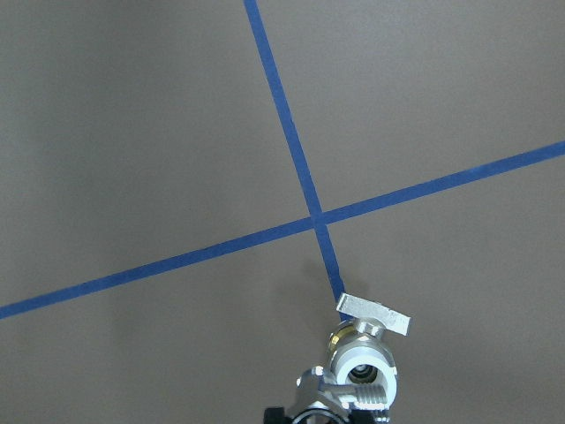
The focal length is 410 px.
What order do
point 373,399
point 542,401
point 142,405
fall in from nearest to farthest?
point 373,399 → point 542,401 → point 142,405

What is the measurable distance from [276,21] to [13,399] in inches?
15.58

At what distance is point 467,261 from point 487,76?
0.478ft

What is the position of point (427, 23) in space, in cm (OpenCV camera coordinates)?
(11.6, -15.0, 32.6)

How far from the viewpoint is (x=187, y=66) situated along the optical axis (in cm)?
34.7

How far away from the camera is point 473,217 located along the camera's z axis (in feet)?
1.037

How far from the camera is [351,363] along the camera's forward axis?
0.784 feet

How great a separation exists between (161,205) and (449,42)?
0.270 m

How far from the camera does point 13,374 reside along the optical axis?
13.90 inches

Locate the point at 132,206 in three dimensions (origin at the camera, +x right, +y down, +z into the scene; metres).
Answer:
(-0.128, -0.004, 0.347)

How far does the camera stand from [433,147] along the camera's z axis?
1.055ft

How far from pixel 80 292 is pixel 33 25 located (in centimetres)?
24.4

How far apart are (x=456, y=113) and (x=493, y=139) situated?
0.034 m

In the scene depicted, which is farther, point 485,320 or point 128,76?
point 128,76

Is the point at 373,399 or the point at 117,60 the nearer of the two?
the point at 373,399

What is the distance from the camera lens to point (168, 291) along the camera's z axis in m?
0.341

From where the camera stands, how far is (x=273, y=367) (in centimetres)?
32.8

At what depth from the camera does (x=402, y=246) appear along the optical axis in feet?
1.053

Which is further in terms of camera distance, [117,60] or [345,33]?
[117,60]

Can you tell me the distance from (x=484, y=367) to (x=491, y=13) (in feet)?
0.904

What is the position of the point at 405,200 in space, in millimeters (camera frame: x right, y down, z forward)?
(98, -8, 323)

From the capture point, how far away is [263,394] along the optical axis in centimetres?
32.8

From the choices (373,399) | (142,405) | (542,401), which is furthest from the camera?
(142,405)
